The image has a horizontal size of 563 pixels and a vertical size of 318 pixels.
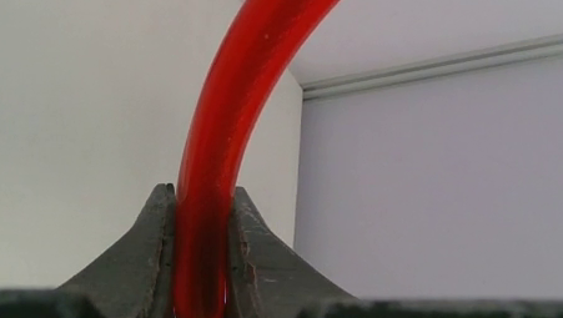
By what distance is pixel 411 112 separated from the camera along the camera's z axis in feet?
3.32

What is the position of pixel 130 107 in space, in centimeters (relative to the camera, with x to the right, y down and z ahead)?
(-16.4, -5.6, 56.4)

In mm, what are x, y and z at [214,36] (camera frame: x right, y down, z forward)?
(-97, -175, 755)

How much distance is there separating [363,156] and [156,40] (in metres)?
0.51

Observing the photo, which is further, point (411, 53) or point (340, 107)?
point (340, 107)

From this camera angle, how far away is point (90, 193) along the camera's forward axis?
0.49 metres

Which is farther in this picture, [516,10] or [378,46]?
[378,46]

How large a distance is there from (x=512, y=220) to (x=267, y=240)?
2.761 feet

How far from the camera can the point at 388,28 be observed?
928 millimetres

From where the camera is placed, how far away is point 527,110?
0.93 meters

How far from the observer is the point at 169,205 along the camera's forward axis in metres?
0.12

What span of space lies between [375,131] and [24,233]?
726mm

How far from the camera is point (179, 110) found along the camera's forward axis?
0.65 metres

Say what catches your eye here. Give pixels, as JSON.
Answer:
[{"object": "cable", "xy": [265, 24]}]

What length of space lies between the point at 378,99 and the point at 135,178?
0.61 m

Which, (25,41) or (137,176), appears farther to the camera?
(137,176)

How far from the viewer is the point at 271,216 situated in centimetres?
87.0

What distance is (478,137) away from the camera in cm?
94.1
